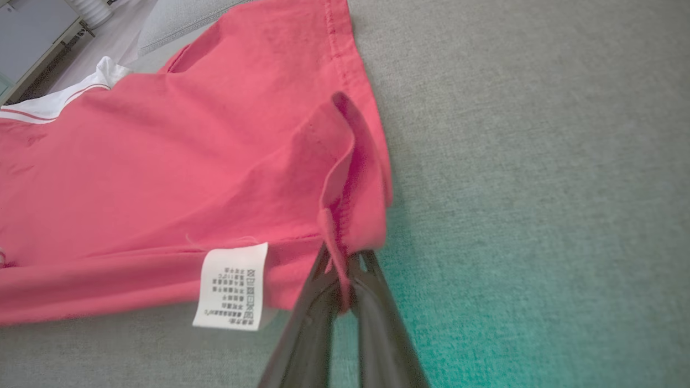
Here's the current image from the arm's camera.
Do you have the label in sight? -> yes
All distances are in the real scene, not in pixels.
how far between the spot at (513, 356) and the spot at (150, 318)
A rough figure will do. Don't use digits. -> eighteen centimetres
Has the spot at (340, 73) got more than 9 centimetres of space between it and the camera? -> yes
